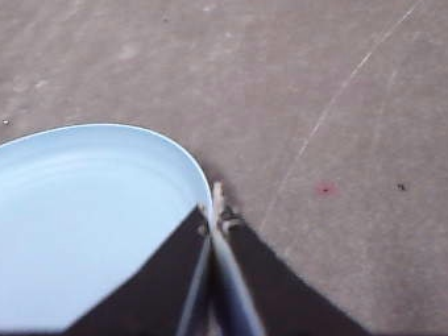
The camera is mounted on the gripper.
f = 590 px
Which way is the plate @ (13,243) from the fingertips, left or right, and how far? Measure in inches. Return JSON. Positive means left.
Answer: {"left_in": 4}
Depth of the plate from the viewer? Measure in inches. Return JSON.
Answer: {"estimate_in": 13}
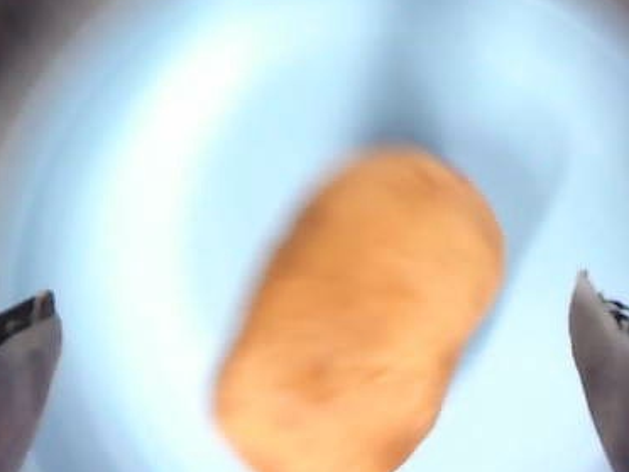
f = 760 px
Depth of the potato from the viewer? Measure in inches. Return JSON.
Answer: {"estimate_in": 7}
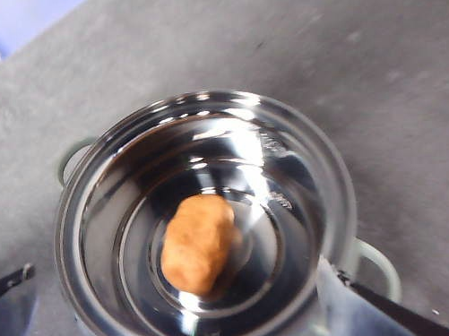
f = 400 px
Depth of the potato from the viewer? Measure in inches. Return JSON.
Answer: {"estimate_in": 14}
